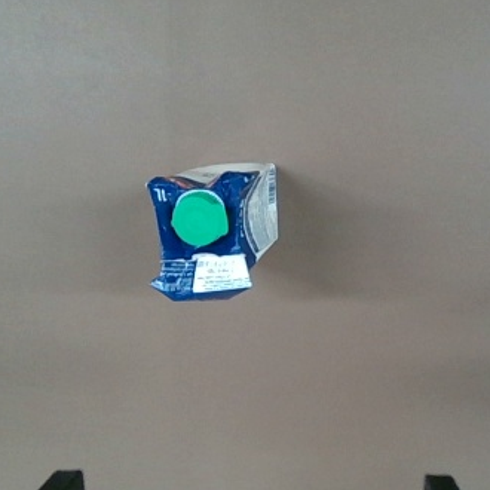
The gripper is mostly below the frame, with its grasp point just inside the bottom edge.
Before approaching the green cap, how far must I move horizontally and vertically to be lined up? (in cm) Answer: left by 4.6, up by 7.6
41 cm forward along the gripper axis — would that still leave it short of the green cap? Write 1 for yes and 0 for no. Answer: 0
